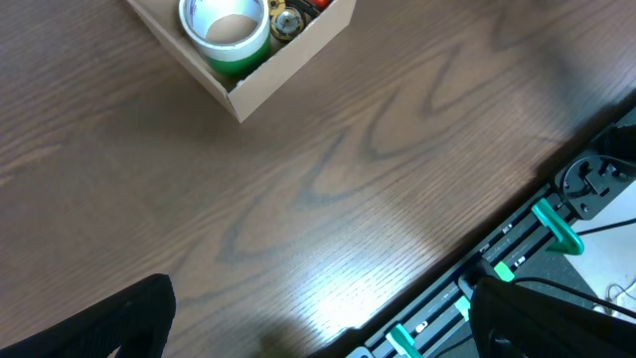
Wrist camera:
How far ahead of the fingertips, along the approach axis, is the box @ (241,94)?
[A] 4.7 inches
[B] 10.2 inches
[B] 10.2 inches
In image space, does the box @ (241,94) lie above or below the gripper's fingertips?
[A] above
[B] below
[A] above
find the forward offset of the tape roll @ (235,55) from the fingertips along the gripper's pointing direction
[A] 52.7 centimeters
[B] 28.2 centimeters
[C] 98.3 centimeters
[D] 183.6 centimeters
[B] 28.2 centimeters
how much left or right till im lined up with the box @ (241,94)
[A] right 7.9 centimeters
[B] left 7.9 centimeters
[B] left 7.9 centimeters
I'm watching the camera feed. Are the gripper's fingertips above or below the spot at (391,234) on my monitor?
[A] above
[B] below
[B] below
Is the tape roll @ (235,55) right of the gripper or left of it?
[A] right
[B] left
[B] left
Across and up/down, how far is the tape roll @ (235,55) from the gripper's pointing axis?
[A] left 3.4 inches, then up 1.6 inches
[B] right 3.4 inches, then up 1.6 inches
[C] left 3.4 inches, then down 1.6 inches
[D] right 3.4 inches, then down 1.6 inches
[A] left 3.4 inches, then up 1.6 inches
